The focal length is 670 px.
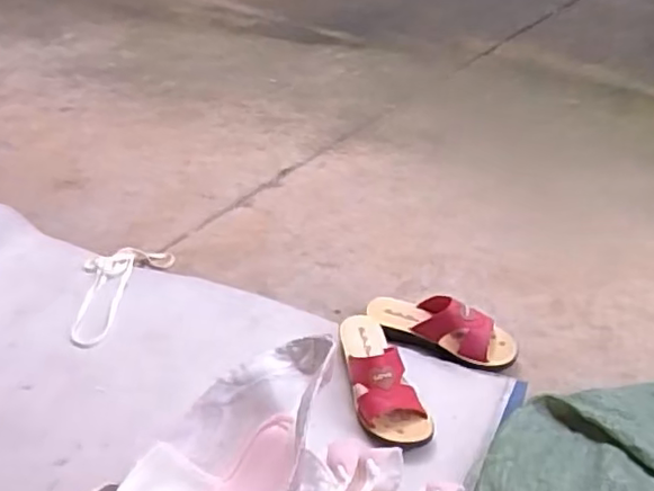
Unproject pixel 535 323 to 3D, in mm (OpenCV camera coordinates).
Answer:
(332, 125, 1071)

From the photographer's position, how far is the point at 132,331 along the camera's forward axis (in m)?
1.062

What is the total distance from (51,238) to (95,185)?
0.621 feet

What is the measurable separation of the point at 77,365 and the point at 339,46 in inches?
53.44

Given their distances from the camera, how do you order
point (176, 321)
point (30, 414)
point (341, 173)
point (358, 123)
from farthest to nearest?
point (358, 123)
point (341, 173)
point (176, 321)
point (30, 414)

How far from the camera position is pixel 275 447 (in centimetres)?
53.9

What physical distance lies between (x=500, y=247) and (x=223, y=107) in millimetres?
825

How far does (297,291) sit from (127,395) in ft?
1.081

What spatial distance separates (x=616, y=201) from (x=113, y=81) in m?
1.298

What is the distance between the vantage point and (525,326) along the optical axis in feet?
3.497

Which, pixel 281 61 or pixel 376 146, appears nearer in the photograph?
pixel 376 146

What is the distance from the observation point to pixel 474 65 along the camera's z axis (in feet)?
6.399

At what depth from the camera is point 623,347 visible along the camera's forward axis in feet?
3.355

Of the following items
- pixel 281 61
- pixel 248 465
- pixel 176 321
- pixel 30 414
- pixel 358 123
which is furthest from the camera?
pixel 281 61

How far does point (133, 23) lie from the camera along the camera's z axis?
7.035 ft

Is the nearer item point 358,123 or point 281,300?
point 281,300

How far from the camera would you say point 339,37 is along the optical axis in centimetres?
209.8

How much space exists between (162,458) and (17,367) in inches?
23.38

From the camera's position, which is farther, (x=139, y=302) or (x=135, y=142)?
(x=135, y=142)

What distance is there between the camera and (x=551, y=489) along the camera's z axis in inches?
32.37

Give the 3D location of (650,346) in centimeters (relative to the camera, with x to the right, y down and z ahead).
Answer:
(49.2, 15.3, 102.1)

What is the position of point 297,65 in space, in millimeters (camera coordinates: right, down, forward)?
(-87, -533, 2003)

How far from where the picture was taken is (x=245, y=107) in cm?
171.0
